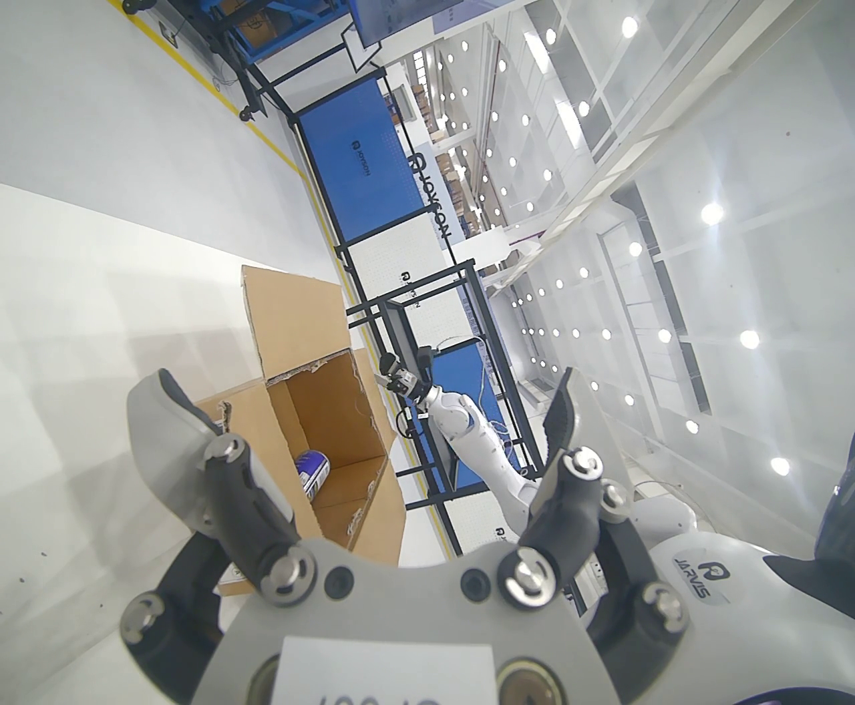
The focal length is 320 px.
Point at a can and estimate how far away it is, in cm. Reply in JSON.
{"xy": [311, 469], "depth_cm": 53.0}
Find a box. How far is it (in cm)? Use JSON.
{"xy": [314, 400], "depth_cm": 64.5}
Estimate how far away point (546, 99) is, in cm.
415.9
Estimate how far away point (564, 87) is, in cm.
406.5
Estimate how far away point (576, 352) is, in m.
6.209
